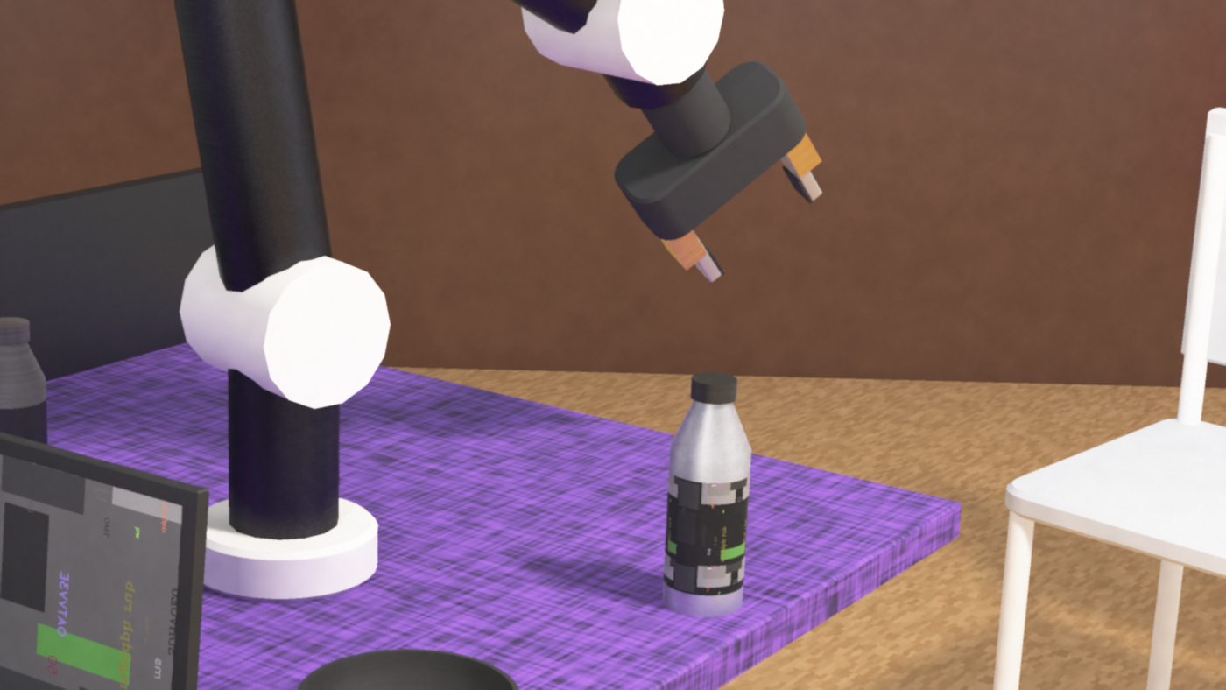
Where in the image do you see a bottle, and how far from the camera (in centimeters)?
(708, 503), 141.5 centimeters

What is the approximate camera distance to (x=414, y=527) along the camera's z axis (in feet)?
5.172

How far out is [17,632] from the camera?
1.108 m

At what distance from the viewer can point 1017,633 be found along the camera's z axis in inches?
97.22

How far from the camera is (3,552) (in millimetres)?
1107

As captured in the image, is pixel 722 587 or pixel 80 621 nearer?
pixel 80 621

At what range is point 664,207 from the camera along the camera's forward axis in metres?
1.609

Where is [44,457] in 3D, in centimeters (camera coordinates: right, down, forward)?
(-28.3, 5.6, 108.5)

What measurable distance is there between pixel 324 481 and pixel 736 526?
275 millimetres

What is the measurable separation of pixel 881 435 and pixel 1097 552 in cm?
65.7

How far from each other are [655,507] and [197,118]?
47.8 cm

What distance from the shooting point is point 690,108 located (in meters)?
1.565

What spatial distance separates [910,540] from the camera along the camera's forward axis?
1610mm

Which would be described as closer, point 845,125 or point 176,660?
point 176,660

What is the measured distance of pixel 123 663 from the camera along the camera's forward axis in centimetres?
107.0

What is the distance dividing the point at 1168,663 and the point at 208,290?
1730 mm

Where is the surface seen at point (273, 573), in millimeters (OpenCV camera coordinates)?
(-221, 149, 1421)

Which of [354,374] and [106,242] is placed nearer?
[354,374]
